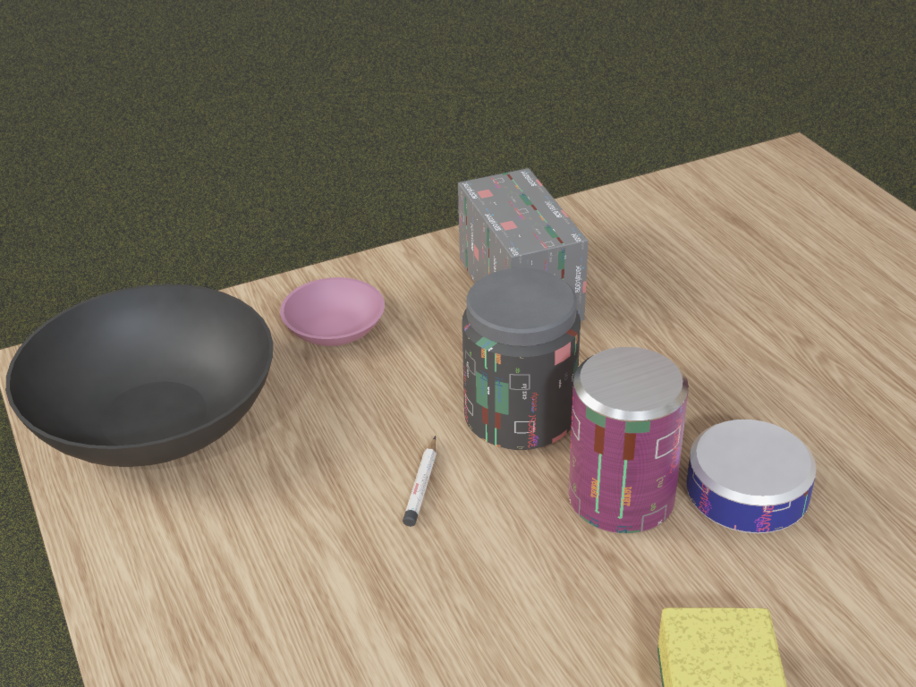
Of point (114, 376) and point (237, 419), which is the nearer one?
point (237, 419)

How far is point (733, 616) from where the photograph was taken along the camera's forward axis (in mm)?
738

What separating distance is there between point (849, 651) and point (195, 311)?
21.56 inches

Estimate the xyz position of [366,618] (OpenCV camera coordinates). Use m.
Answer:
(-0.058, 0.175, 0.792)

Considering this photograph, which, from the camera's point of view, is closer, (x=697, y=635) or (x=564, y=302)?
(x=697, y=635)

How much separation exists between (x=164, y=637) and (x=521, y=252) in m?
0.397

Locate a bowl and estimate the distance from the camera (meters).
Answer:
(332, 310), 1.048 meters

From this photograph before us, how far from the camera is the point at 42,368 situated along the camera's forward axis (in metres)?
0.942

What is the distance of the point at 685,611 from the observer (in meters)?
0.742

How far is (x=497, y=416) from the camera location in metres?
0.890

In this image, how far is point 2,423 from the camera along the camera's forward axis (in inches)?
78.15

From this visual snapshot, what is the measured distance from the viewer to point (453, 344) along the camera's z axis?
39.94 inches

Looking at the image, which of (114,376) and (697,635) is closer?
(697,635)

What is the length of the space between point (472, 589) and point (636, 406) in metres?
0.161

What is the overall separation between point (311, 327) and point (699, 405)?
1.057ft

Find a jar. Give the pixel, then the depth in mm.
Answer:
(520,358), 853 mm

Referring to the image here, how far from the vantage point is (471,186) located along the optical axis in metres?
1.056

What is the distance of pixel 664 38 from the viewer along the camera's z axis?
3081mm

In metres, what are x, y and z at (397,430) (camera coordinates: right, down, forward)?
(-0.045, 0.065, 0.933)
